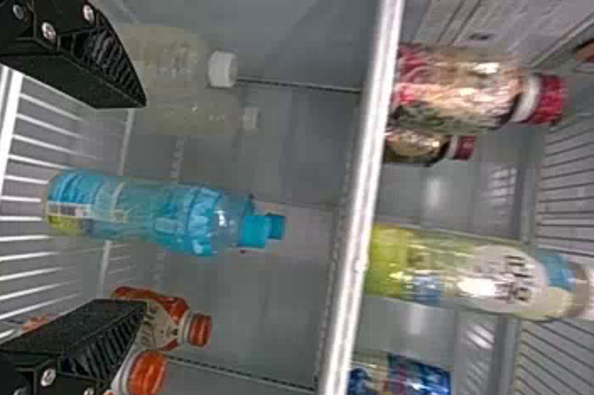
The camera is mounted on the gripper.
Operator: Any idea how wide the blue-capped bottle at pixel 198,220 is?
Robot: 2.1 in
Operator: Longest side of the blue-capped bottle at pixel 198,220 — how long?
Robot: 9.6 in
